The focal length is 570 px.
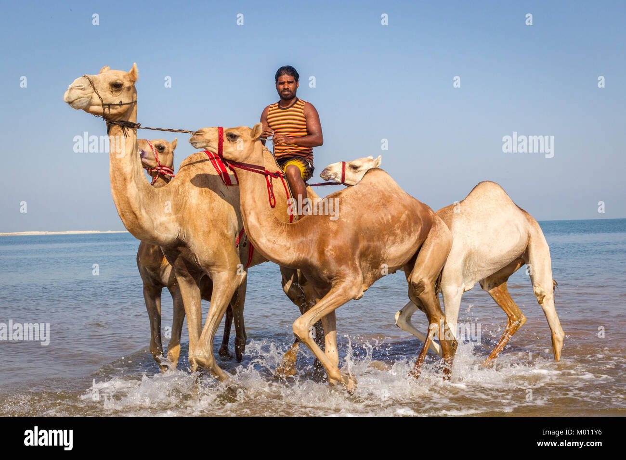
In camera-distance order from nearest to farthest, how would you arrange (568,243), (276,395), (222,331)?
(276,395) → (222,331) → (568,243)

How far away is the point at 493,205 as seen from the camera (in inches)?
300

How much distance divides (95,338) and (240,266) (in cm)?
624

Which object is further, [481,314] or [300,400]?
[481,314]

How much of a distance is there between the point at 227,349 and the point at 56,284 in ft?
55.3

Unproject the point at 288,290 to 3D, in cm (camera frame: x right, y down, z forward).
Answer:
(-33, 83, 786)

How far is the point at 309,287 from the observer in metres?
7.54

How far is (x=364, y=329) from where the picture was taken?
11.8 m

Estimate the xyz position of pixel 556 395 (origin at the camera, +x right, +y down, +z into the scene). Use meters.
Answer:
(2.76, 1.88, 6.47)

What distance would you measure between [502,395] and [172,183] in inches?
173

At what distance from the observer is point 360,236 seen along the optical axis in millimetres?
5855

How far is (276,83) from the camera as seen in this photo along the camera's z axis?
23.8 ft

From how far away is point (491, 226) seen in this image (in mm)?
7441

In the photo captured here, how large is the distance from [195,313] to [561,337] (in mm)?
5060

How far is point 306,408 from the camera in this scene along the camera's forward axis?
6105 millimetres

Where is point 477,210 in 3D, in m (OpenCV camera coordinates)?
(2.17, -0.25, 7.54)

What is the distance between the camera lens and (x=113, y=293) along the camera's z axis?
19.3 m

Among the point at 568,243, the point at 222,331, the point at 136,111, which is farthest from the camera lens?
the point at 568,243

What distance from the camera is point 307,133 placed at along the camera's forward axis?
7.12 m

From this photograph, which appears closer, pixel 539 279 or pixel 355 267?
pixel 355 267

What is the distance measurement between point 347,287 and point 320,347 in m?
2.94

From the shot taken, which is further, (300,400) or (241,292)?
(241,292)
